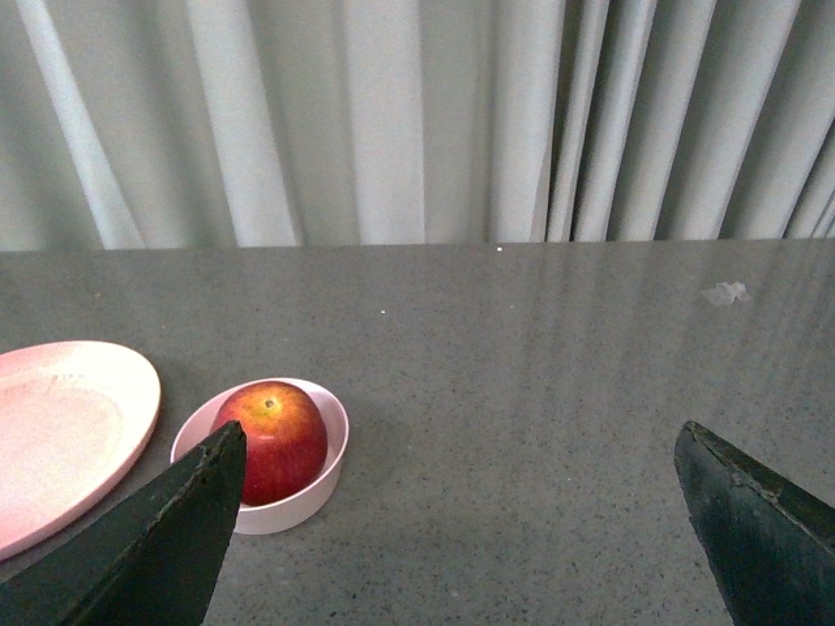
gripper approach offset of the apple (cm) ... 18.3
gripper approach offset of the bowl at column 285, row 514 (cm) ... 14.9
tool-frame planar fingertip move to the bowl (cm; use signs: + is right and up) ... [-9.4, -20.6]
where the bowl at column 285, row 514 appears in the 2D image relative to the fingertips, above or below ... below
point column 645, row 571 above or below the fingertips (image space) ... below
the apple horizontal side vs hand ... left
